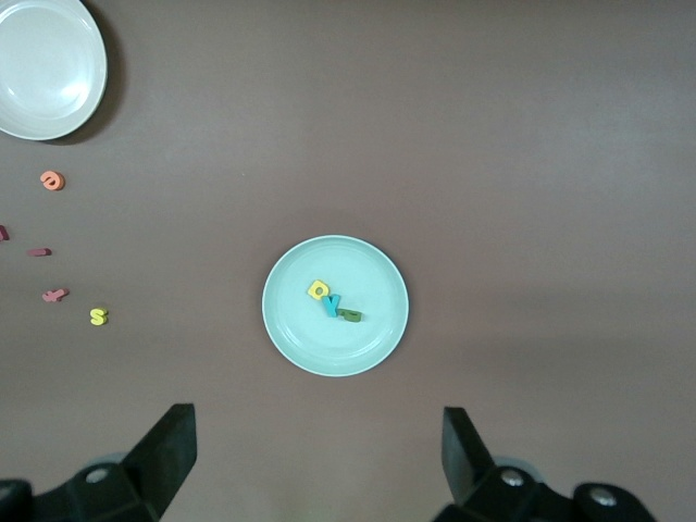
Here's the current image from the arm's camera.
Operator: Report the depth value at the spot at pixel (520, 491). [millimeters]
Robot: 99
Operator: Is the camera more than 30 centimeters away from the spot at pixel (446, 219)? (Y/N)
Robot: Y
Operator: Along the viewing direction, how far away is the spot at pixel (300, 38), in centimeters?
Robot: 54.0
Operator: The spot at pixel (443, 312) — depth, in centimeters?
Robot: 59.3
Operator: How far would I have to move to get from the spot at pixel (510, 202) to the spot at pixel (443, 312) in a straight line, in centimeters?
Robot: 17.6
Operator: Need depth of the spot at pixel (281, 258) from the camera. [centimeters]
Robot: 56.2
